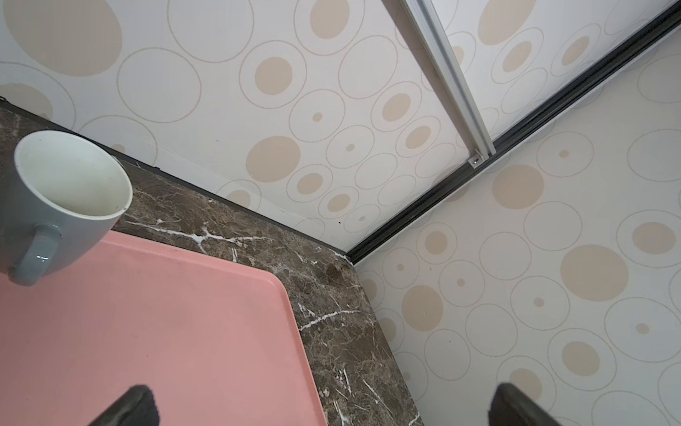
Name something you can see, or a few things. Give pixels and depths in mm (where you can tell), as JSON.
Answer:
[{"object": "pink tray", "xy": [131, 355], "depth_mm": 300}, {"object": "grey mug", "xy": [54, 205]}]

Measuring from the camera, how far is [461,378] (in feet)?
2.492

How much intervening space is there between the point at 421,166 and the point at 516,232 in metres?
0.253

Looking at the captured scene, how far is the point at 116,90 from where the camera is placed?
1.374 ft

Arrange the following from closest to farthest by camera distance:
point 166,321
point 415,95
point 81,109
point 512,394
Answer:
point 512,394 → point 166,321 → point 81,109 → point 415,95

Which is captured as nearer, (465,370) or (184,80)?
(184,80)

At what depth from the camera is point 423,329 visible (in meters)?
0.831

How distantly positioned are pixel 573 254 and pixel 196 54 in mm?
775

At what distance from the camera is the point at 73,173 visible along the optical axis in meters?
0.270

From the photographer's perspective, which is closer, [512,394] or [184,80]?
[512,394]

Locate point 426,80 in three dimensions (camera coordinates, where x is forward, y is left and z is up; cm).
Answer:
(61.7, -15.3, 22.5)

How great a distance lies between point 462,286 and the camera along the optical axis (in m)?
0.812

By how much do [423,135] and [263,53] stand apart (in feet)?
1.289

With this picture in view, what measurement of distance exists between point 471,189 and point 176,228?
69.9cm

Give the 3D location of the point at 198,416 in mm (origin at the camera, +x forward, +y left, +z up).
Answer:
(320, 141, -188)

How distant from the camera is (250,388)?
391mm

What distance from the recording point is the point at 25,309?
25.3 cm

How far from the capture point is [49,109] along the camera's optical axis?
397mm
